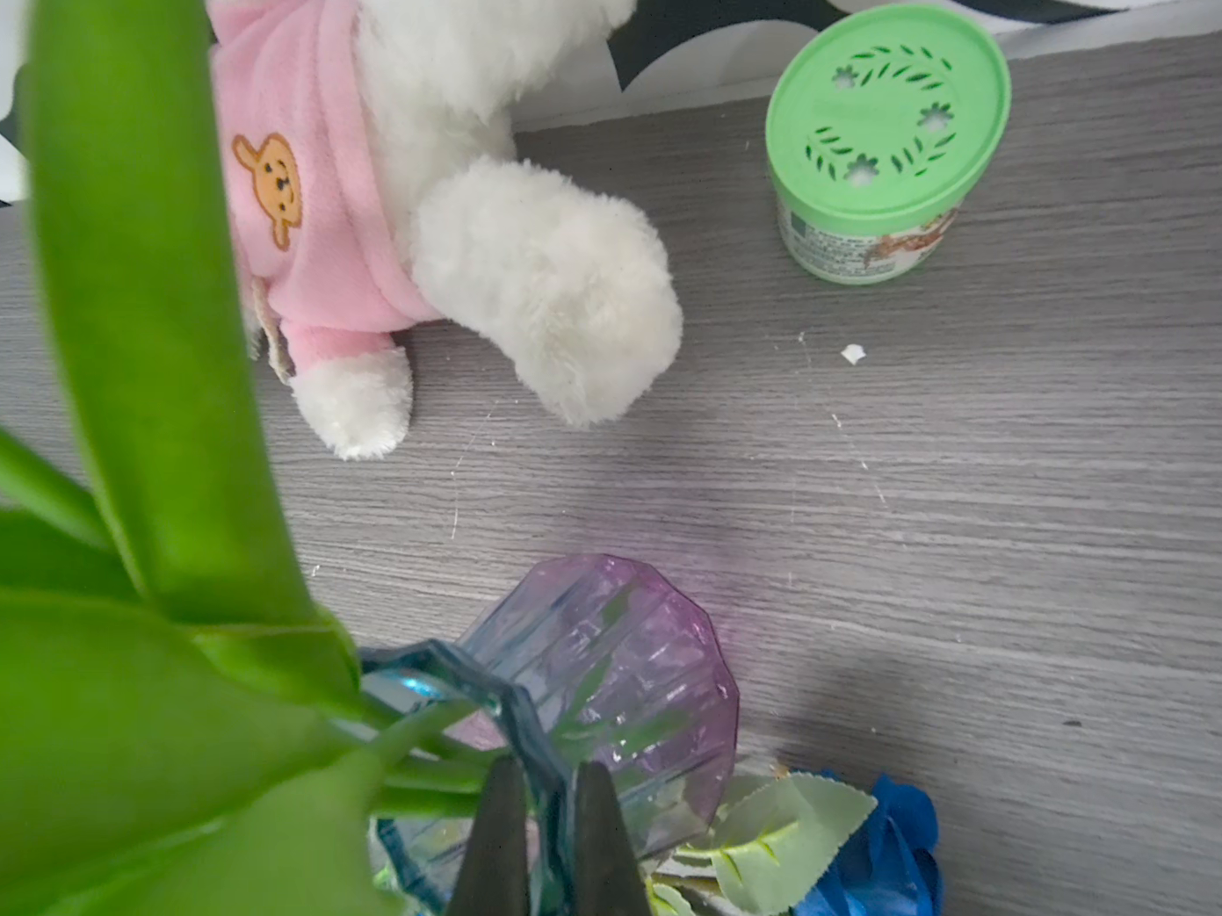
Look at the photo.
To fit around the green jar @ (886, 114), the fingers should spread 6.7 cm.
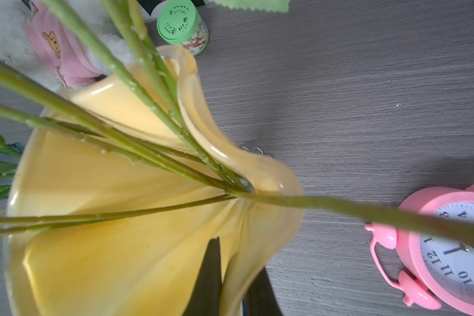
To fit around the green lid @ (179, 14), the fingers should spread 6.7 cm.
